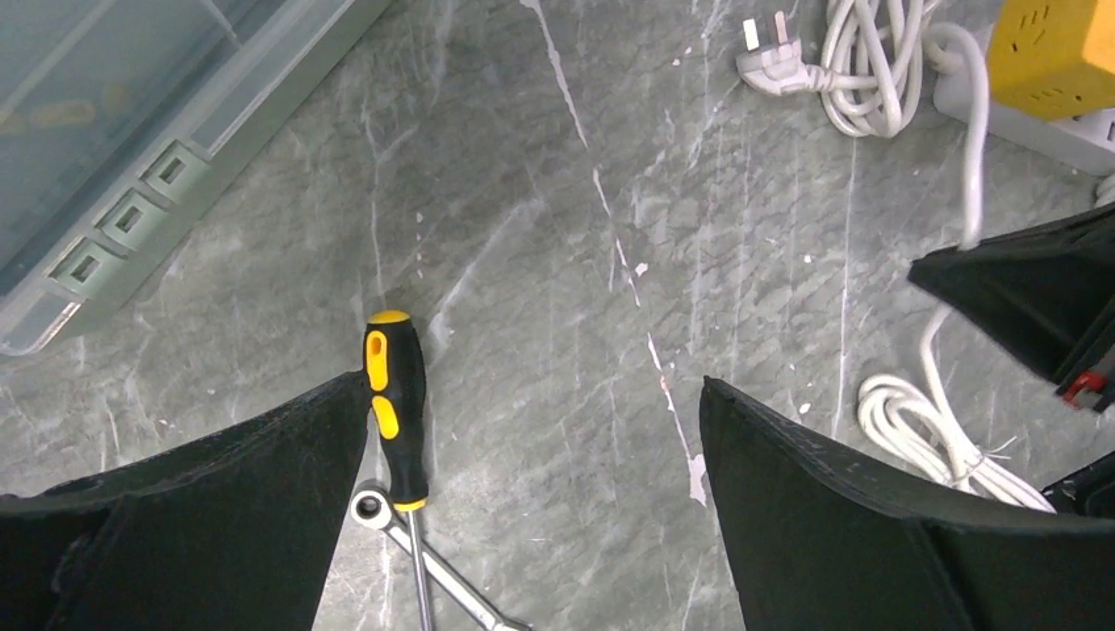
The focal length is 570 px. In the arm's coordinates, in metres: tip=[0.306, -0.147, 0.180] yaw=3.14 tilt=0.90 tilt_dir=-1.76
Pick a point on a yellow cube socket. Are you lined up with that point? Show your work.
Yellow cube socket: pixel (1051, 51)
Where the gripper would land, going straight down: (473, 347)
Offset right in the picture ~ 0.296 m
Offset up in the picture ~ 0.161 m
Picture right, in the arm's axes = (cos(yaw), sin(yaw)) = (cos(3.14), sin(3.14)) = (-1.000, 0.002)
Picture up, in the arm's axes = (-sin(yaw), cos(yaw)) = (-0.002, -1.000)
Move = offset right * picture right + offset up * picture up = 0.296 * (-1.000, 0.002) + 0.161 * (-0.002, -1.000) = (-0.296, -0.160) m
Goal = tip + move = (0.306, -0.147) + (-0.296, -0.160) = (0.010, -0.307) m
Distance to move = sqrt((-0.296)**2 + (-0.160)**2) = 0.336 m
Lined up (within 0.02 m)? 0.336 >= 0.02, so no
